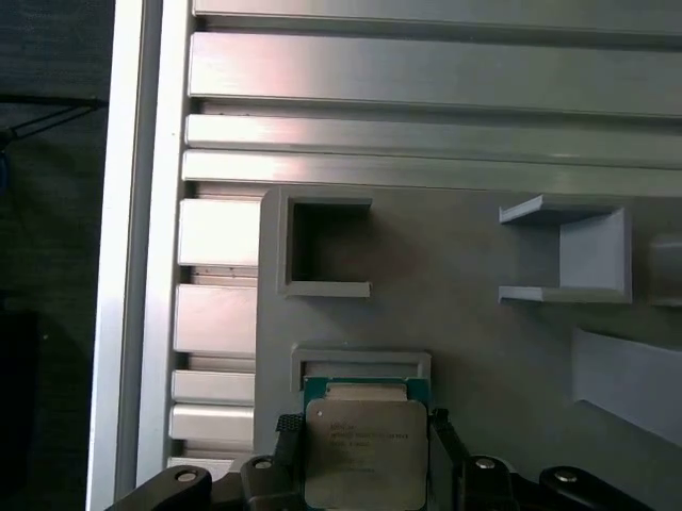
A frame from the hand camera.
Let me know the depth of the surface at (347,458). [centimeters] Its depth is about 14.5 cm.
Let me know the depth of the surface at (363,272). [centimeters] Its depth is about 19.0 cm.
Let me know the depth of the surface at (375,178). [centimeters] Its depth is about 19.8 cm.
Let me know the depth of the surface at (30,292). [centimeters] Its depth is about 105.4 cm.
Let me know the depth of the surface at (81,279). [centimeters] Its depth is about 105.6 cm.
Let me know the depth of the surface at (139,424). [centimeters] Its depth is about 19.7 cm.
